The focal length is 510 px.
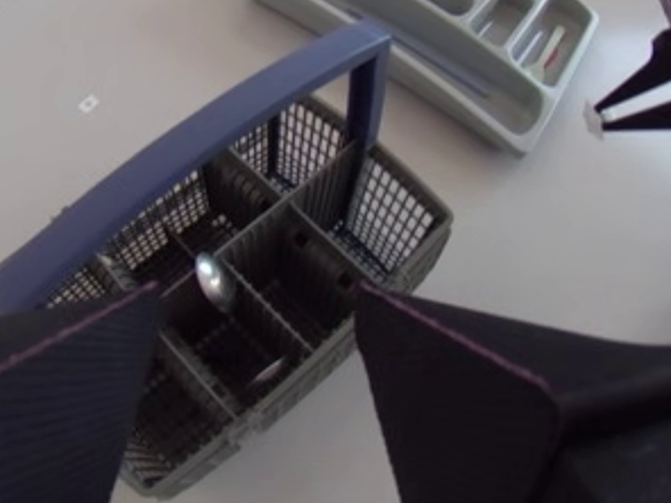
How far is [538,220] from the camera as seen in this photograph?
0.432 metres

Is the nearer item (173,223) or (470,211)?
(173,223)

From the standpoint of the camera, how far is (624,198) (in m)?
0.455

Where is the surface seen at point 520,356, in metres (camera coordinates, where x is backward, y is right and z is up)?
(-0.059, 0.023, -0.013)

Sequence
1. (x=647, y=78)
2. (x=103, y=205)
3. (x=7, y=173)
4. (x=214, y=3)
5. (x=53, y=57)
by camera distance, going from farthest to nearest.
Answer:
(x=214, y=3) → (x=53, y=57) → (x=7, y=173) → (x=647, y=78) → (x=103, y=205)

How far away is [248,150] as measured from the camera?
13.94 inches

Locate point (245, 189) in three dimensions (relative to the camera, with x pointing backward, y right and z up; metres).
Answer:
(-0.309, -0.055, 0.038)

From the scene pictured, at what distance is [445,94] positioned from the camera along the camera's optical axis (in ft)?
1.403

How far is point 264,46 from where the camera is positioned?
0.482 m

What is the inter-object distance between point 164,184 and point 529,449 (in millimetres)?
143

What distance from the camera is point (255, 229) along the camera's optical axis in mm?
271

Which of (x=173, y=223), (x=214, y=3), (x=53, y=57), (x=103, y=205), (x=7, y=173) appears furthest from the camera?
(x=214, y=3)

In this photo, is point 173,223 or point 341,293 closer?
point 341,293

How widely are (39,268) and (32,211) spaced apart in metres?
0.282

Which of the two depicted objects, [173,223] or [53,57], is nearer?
[173,223]

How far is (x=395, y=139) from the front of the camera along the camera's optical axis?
450 millimetres

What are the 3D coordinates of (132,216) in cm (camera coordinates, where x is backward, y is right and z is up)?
(-16.1, -6.7, 1.1)

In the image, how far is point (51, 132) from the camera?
412mm

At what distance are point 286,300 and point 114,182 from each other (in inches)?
8.59

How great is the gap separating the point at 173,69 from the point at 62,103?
0.380 ft

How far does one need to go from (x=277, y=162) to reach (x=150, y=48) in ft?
0.697

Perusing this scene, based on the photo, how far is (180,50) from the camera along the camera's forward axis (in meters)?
0.469

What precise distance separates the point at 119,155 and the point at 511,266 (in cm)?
34.6
